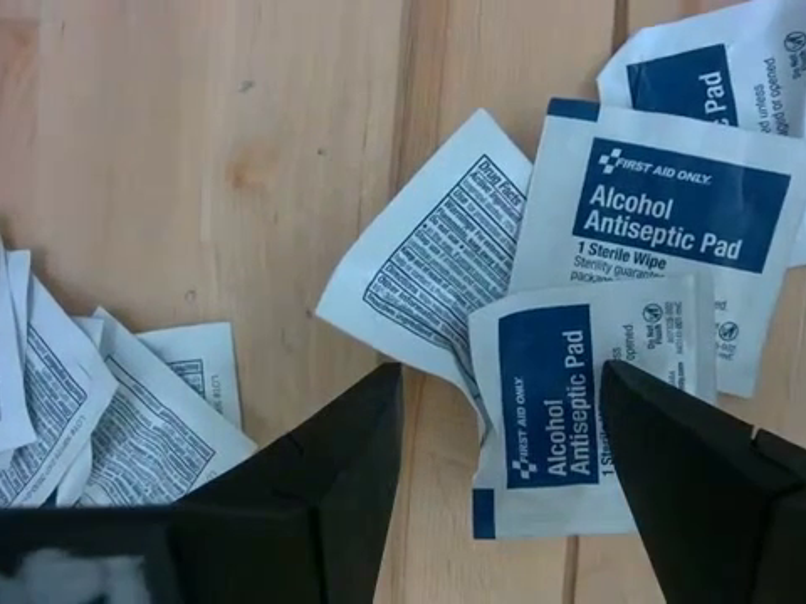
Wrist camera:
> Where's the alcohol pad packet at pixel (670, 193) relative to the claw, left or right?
right
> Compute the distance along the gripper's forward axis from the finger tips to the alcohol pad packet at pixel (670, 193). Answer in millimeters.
8 millimeters
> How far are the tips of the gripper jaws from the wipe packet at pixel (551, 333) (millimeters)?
15 millimeters
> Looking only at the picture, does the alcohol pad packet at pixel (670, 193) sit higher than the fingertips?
yes
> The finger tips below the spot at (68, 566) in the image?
no
